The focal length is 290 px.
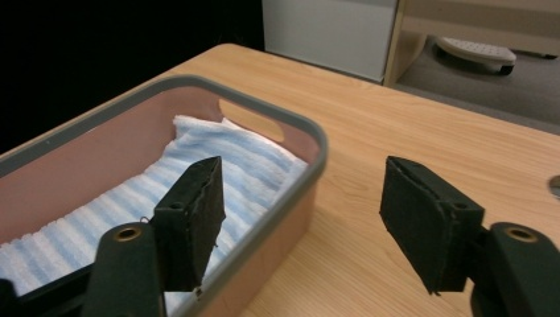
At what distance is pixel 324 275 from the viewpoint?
218 mm

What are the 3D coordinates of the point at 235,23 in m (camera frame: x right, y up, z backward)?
(-0.193, 0.613, -1.285)

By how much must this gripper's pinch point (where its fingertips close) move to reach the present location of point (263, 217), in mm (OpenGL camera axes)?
(-17, -23, -43)

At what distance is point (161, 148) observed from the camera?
30.1 centimetres

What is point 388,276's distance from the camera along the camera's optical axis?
0.213 m

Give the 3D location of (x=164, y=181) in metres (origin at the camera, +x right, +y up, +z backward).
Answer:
(-0.108, -0.021, -0.269)

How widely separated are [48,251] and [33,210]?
0.038 metres

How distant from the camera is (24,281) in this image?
20.1 cm

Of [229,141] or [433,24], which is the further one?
[433,24]

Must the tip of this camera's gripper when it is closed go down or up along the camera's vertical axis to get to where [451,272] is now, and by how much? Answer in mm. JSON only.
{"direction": "down", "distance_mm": 20}

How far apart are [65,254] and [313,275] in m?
0.188

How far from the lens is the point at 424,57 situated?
1637 millimetres

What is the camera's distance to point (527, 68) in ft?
4.841

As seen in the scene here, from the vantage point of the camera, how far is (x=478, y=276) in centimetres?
6.6

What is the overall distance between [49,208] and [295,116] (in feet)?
0.710

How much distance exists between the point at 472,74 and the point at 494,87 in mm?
142

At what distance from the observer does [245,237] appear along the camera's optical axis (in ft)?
0.482

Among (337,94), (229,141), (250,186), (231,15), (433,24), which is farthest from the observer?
(231,15)

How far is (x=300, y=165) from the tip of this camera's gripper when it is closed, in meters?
0.118

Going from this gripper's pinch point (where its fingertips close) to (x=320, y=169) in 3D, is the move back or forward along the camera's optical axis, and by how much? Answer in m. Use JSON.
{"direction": "forward", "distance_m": 0.070}

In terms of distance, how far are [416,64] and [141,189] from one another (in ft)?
5.576

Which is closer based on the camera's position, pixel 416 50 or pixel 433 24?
pixel 433 24

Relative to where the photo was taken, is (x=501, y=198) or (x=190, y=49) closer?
(x=501, y=198)

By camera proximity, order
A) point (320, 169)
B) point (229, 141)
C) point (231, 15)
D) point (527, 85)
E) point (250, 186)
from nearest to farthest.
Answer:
point (320, 169) < point (250, 186) < point (229, 141) < point (231, 15) < point (527, 85)

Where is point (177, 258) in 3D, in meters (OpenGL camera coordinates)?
(-0.025, -0.024, -0.070)

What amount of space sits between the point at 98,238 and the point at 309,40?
1.386m

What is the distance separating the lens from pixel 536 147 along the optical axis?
0.298 metres
